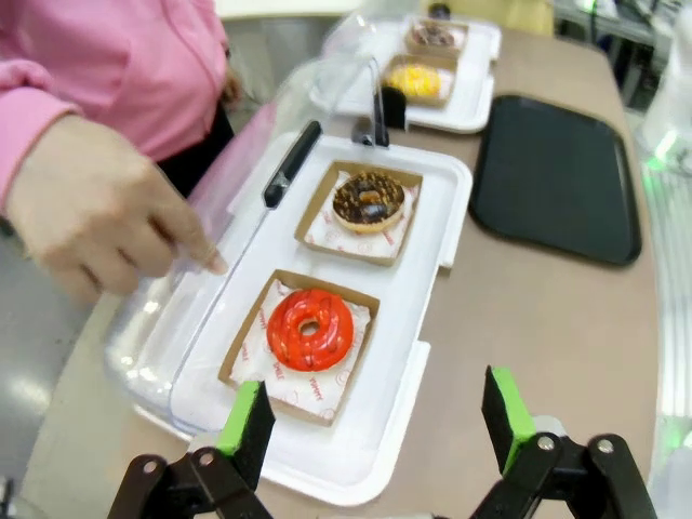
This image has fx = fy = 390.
How far does the camera sit from the donut at (310, 329)? Tell me briefly.
16.7 inches.
How far does the camera sit from the spot at (287, 30)? Tell me briefly.
46.5 inches.
How far does the camera sit from the spot at (515, 181)? Tell me briefly.
21.1 inches.
How far does the camera sit from the spot at (428, 79)? Tell me briefly.
25.3 inches.
How far does the camera sit from the spot at (87, 24)? Tell me briefly.
15.4 inches.
How far does the camera sit from the spot at (516, 318)? Tell me briefly.
16.7 inches.
how far away is the spot at (581, 424) from the camera in this shot
Tell me briefly.
13.7 inches, roughly.
